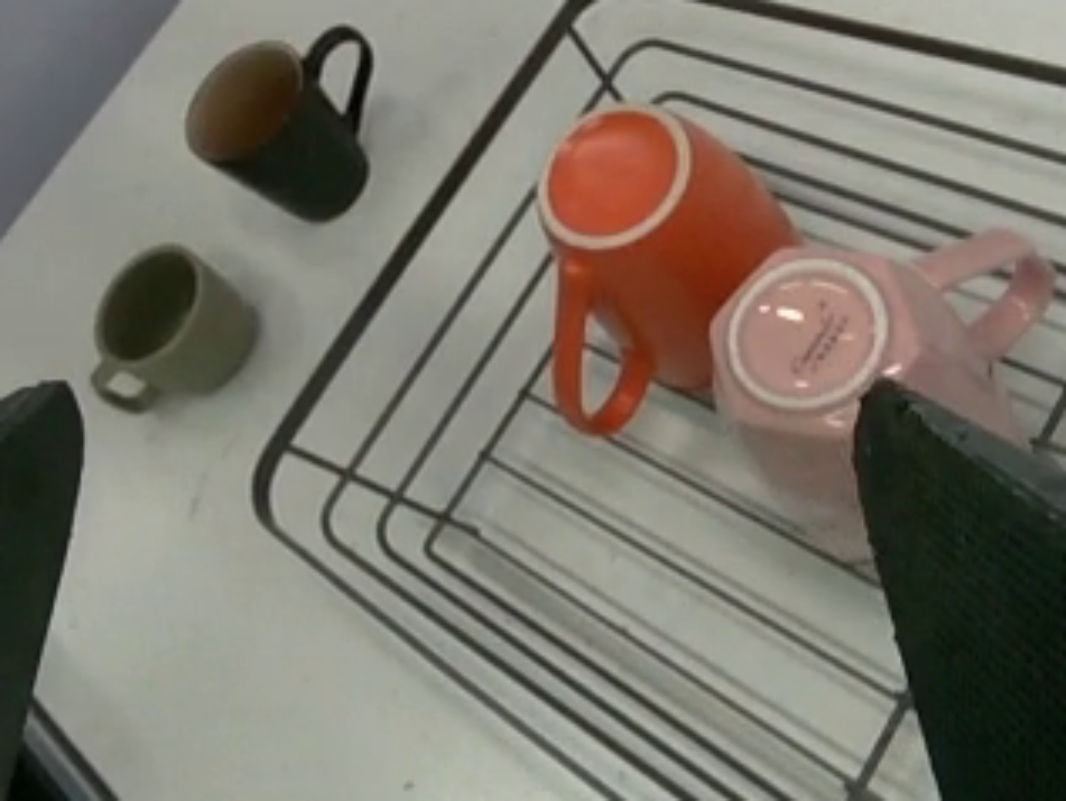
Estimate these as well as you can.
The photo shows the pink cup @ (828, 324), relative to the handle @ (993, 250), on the left.
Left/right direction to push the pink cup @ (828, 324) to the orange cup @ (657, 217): left.
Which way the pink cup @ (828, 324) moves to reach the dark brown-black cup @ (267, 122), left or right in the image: left.
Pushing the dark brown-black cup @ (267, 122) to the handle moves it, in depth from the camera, closer
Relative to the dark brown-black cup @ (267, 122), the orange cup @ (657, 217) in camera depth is closer.
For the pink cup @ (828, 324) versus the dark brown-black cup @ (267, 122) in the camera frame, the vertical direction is down.
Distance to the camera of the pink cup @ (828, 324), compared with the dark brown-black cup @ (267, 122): closer.
